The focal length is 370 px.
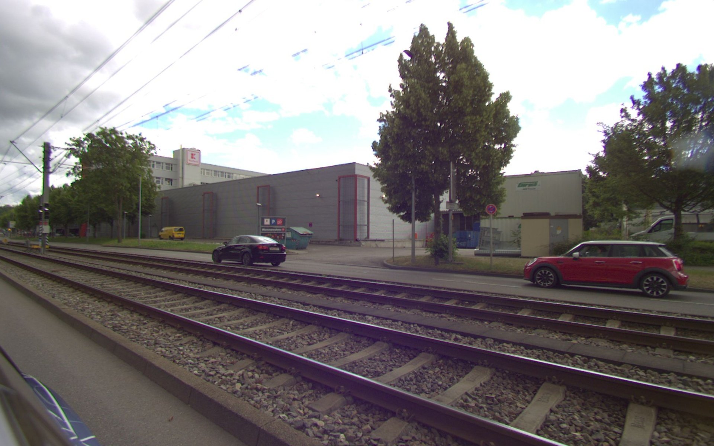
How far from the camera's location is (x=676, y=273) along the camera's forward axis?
9092mm

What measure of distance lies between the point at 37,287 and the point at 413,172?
16345mm

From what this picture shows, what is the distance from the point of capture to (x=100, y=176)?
46.6 m

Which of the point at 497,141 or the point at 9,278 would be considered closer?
the point at 9,278

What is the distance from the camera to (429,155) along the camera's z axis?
55.6 ft

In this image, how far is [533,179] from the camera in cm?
2418

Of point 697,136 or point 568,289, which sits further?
point 697,136

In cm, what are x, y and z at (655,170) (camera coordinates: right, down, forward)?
(1293, -214, 1576)

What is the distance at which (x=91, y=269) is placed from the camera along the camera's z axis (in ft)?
45.1

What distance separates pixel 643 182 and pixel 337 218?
103 feet

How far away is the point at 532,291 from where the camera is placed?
9481 mm

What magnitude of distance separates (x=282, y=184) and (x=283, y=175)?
1.29 meters

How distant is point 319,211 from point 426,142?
1158 inches

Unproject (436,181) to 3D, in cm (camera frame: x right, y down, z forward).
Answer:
(417, -192, 1819)

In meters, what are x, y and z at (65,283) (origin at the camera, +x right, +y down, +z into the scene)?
(-7.64, 1.60, 9.91)

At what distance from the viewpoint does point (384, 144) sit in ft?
64.2

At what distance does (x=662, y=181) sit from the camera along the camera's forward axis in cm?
1660

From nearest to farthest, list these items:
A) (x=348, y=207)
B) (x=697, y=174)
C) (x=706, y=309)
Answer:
(x=706, y=309) → (x=697, y=174) → (x=348, y=207)

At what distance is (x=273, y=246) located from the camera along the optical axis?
51.0 ft

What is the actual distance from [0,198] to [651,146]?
8128cm

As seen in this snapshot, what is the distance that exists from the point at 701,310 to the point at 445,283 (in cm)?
556

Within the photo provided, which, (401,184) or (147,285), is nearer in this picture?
(147,285)

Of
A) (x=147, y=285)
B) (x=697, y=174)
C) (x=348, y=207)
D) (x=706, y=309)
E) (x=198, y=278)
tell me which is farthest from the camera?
(x=348, y=207)
